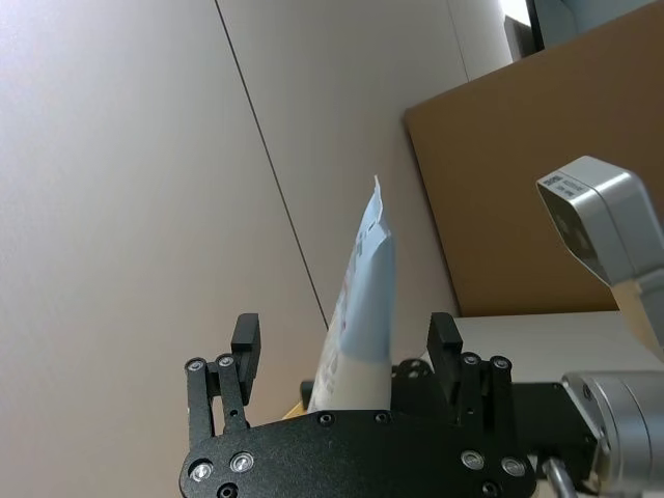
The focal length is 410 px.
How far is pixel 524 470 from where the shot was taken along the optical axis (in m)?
0.11

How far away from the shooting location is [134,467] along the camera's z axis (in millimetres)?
413

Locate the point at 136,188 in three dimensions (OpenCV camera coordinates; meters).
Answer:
(-0.218, -0.070, 0.455)

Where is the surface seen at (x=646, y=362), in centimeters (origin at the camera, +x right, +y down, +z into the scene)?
(50.8, 18.0, 65.0)

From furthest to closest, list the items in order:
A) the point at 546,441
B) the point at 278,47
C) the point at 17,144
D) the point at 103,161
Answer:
the point at 278,47
the point at 103,161
the point at 17,144
the point at 546,441

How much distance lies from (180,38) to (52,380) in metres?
0.43

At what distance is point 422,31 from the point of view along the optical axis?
112.0 centimetres

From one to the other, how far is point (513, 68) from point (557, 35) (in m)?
1.95

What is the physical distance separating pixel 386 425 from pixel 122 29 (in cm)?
52.8

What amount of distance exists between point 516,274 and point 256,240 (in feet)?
2.05

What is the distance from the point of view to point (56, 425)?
1.209 ft

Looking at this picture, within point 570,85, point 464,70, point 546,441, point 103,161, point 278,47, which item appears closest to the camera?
point 546,441

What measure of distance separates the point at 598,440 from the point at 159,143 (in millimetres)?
492

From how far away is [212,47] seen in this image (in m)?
0.56

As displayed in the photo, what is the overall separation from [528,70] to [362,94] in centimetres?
31.8

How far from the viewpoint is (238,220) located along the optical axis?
55.6 centimetres

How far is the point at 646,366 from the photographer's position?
64.3 centimetres

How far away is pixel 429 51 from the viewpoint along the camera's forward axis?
113.3cm

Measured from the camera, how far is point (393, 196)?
2.870 ft

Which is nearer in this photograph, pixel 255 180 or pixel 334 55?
pixel 255 180

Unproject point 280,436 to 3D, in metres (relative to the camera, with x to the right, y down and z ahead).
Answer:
(-0.015, 0.057, 0.124)

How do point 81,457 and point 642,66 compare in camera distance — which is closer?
point 81,457

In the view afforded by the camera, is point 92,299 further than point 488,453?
Yes
